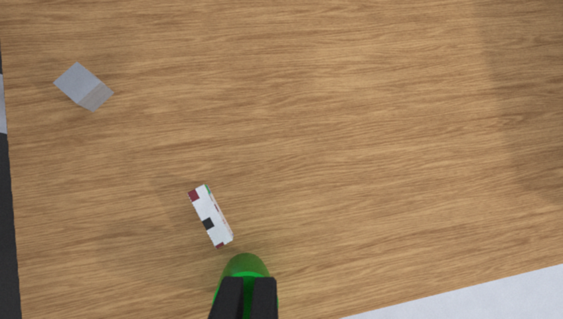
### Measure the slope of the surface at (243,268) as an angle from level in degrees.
90°

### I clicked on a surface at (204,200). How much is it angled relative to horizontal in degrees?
0°

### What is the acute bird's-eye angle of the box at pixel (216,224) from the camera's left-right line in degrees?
61°

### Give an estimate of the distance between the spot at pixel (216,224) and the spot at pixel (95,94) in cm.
23.4 centimeters

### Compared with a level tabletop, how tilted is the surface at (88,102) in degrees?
90°

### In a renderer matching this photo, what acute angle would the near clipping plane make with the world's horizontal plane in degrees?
10°

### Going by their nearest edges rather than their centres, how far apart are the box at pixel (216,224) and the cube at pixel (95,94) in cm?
17.7 centimeters

